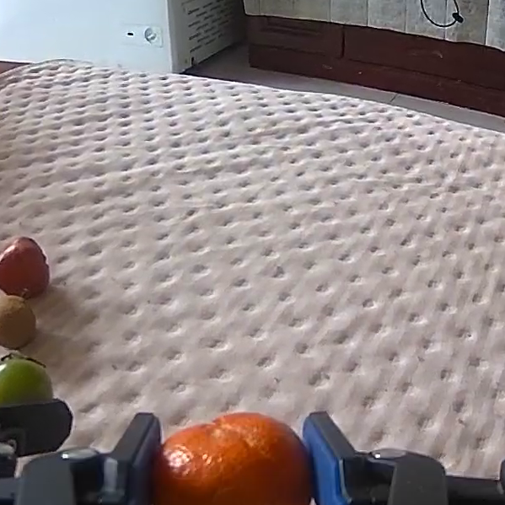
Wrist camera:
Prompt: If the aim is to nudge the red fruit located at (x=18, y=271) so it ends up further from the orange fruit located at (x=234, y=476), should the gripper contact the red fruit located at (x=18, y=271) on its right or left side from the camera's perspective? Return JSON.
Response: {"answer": "right"}

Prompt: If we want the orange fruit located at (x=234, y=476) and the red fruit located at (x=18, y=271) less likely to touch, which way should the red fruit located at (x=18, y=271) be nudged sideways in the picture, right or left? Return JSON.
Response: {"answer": "left"}

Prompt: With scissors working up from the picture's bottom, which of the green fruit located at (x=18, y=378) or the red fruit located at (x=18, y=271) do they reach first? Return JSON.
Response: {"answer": "the green fruit"}

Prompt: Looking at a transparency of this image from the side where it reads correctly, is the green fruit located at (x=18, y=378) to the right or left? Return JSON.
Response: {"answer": "left"}

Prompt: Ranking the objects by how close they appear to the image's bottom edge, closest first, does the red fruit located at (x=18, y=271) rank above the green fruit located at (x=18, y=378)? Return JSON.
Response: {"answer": "no"}

